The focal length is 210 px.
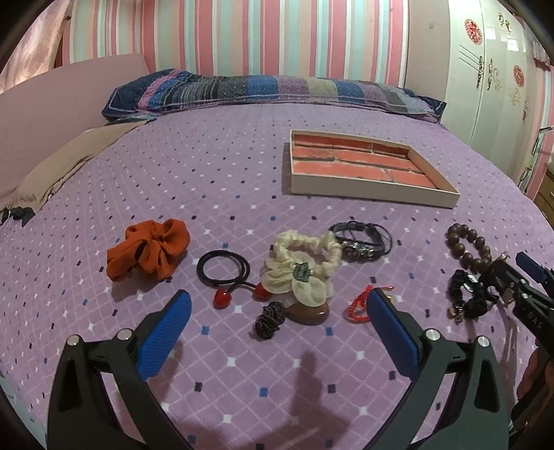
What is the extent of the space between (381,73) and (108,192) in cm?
202.3

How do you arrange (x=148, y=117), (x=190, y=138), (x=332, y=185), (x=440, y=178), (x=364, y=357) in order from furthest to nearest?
(x=148, y=117)
(x=190, y=138)
(x=440, y=178)
(x=332, y=185)
(x=364, y=357)

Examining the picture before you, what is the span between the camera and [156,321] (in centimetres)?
7.5

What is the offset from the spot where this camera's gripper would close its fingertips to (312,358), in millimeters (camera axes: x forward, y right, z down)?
(17, 29, 72)

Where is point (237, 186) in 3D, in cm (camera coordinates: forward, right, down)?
(34.0, -6.5, -6.6)

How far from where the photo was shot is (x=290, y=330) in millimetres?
167

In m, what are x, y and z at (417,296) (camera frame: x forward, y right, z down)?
(0.182, 0.147, 0.074)

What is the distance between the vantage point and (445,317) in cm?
15.7

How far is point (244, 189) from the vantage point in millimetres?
332

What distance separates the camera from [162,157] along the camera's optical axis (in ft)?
1.49

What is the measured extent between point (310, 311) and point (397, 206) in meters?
0.24

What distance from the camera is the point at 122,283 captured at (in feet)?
0.61

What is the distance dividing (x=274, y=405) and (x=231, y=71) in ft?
6.25

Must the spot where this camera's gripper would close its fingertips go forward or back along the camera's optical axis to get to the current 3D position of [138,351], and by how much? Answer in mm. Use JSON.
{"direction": "back", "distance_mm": 74}

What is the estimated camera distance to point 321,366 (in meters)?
0.14

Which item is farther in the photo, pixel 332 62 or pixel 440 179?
pixel 332 62

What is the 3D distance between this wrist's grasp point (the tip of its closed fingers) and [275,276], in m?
0.06

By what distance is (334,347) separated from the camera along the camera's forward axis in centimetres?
15.3

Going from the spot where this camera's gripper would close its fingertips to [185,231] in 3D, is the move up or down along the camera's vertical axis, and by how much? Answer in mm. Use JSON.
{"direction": "up", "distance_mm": 31}

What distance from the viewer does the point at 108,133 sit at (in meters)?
0.66

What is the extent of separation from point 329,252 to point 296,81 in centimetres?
112.6

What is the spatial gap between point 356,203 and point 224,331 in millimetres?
254

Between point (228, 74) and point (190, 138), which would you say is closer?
point (190, 138)

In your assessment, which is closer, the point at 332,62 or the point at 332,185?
the point at 332,185

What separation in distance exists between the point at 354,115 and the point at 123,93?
137.7 centimetres

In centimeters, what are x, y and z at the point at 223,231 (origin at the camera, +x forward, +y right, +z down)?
(25.6, -6.6, 0.6)

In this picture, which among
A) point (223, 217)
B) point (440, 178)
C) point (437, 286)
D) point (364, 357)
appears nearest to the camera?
point (364, 357)
